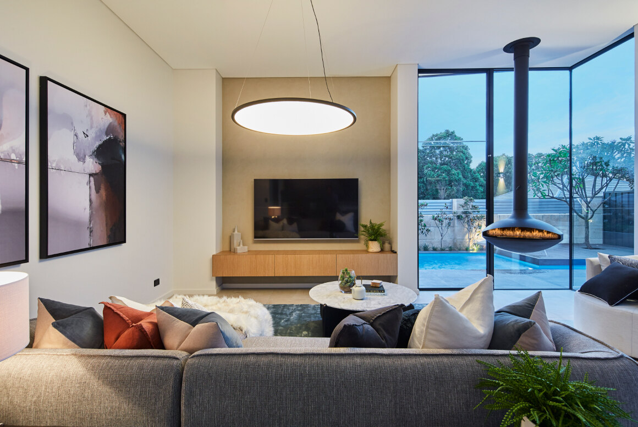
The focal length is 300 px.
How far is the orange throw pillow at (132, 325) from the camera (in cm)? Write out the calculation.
Endpoints: (100, 302), (164, 348)
Real span ≈ 30.9 cm
Span in the image = √((164 − 100)² + (348 − 302)²) = 79 px
Distance = focal length × real span / span in the image = 300 × 30.9 / 79 = 117.3 cm
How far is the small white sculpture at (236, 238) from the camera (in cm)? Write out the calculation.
Endpoints: (235, 225), (234, 251)
Real span ≈ 36.8 cm
Span in the image = √((235 − 234)² + (251 − 225)²) = 26 px
Distance = focal length × real span / span in the image = 300 × 36.8 / 26 = 424.6 cm
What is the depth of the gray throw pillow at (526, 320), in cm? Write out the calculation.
Endpoints: (488, 347), (555, 346)
Real span ≈ 25.4 cm
Span in the image = √((555 − 488)² + (347 − 346)²) = 67 px
Distance = focal length × real span / span in the image = 300 × 25.4 / 67 = 113.7 cm
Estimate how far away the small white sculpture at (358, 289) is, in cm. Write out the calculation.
Endpoints: (360, 280), (360, 299)
Real span ≈ 15.8 cm
Span in the image = 299 − 280 = 19 px
Distance = focal length × real span / span in the image = 300 × 15.8 / 19 = 249.5 cm
